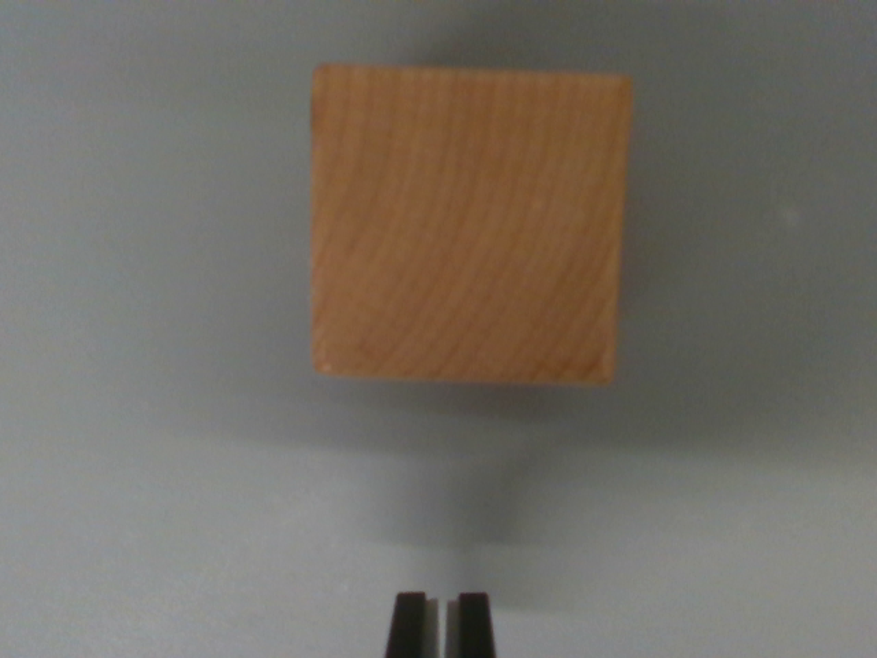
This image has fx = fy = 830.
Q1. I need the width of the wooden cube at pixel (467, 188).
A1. 4cm

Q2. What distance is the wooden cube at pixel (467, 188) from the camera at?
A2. 12cm

